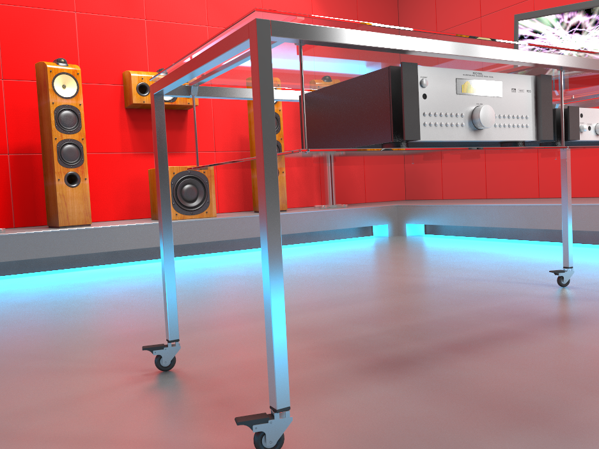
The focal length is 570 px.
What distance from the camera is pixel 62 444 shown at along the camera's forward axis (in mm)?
967

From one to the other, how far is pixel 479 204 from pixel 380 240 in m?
0.78

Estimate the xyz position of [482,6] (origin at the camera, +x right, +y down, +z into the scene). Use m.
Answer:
(1.50, -1.79, 4.65)

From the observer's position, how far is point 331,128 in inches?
48.8

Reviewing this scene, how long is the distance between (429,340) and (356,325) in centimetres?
26

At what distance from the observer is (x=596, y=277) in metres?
2.29

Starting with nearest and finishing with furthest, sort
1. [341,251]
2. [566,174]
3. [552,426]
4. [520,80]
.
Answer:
[552,426], [520,80], [566,174], [341,251]

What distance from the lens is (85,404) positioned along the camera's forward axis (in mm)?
1152

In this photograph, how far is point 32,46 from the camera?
3858mm

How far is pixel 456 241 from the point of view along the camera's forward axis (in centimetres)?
394

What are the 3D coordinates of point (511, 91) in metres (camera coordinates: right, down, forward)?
(0.45, -0.28, 1.21)

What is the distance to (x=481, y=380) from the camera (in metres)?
1.18

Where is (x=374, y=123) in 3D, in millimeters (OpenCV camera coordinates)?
(147, -198, 1113)

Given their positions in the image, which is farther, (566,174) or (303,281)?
(303,281)

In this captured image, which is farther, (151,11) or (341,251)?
(151,11)

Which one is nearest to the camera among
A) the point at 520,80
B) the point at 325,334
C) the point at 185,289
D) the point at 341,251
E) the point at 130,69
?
the point at 520,80

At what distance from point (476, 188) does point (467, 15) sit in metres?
1.47

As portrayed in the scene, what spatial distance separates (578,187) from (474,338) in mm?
3040

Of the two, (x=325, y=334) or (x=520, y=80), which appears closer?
(x=520, y=80)

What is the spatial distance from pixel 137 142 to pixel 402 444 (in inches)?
147

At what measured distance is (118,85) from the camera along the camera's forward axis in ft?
13.7

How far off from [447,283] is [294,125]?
293 centimetres

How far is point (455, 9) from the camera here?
4.90m
